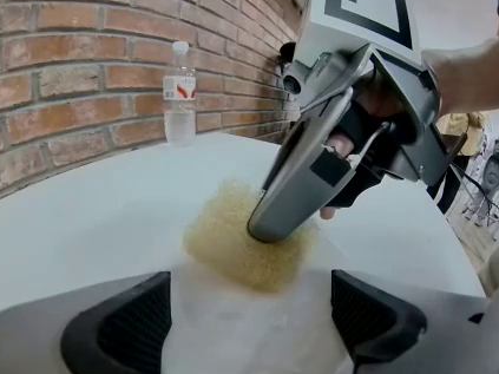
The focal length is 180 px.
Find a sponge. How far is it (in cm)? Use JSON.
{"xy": [216, 240], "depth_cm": 13.1}
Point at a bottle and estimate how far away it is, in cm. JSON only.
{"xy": [179, 83], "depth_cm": 31.7}
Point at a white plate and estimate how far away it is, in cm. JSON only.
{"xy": [240, 349], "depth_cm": 8.0}
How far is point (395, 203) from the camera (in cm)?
24.6
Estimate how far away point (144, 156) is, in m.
0.33
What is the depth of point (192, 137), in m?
0.41
